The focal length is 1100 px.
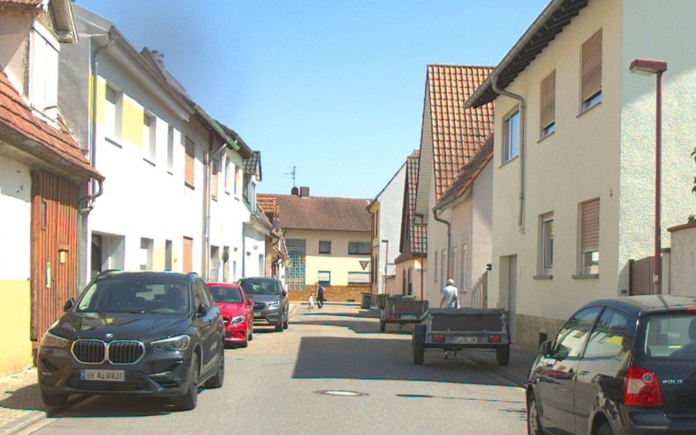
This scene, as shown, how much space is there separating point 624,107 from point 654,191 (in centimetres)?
136

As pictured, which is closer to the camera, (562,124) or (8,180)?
(8,180)

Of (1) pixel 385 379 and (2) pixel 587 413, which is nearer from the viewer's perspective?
(2) pixel 587 413

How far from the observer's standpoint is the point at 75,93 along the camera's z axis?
21.4 metres

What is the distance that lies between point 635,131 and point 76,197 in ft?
33.3

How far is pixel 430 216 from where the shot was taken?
4620 centimetres

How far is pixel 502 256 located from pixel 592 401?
2070 centimetres

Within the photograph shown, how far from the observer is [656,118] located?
1746 cm

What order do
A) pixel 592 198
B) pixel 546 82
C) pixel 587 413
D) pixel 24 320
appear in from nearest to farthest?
pixel 587 413 < pixel 24 320 < pixel 592 198 < pixel 546 82

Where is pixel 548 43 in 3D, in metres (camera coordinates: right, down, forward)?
(4.16, -3.43, 23.00)

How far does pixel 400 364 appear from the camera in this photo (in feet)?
66.7

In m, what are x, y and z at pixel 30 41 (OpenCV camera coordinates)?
(-5.30, -2.80, 18.65)

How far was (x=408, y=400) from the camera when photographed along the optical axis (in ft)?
46.9

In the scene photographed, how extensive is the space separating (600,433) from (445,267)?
33.3 meters

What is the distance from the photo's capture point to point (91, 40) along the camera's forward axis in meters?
21.4

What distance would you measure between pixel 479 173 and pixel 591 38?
13.9 meters

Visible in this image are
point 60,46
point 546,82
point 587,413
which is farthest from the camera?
point 546,82

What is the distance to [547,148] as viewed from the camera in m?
23.0

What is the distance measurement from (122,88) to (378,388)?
10904mm

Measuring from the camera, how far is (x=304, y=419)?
39.7 feet

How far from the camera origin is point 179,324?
13246 mm

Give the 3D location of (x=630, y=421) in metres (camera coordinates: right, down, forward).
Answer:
(2.03, 1.39, 7.80)
